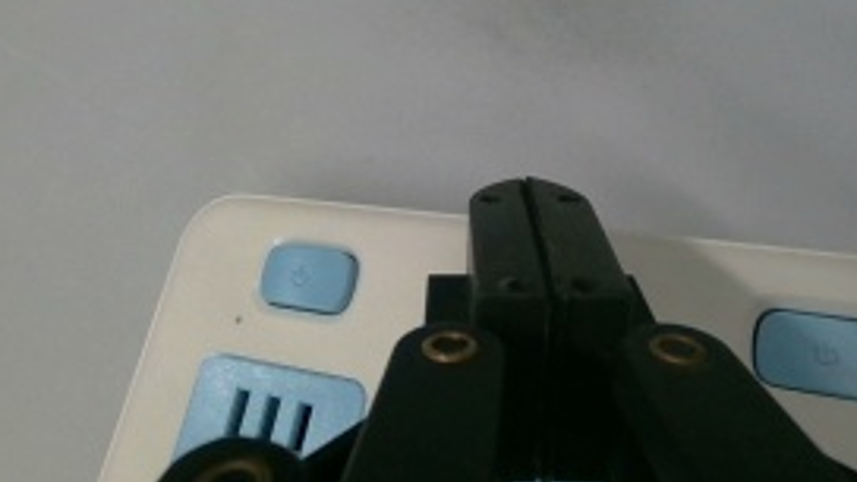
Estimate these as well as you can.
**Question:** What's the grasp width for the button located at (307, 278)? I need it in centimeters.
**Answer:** 1.3 cm

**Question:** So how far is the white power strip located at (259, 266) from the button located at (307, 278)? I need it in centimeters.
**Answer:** 1.1 cm

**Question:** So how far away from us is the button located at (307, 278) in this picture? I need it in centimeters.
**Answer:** 12.5 cm

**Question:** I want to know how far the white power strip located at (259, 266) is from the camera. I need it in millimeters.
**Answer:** 129 mm

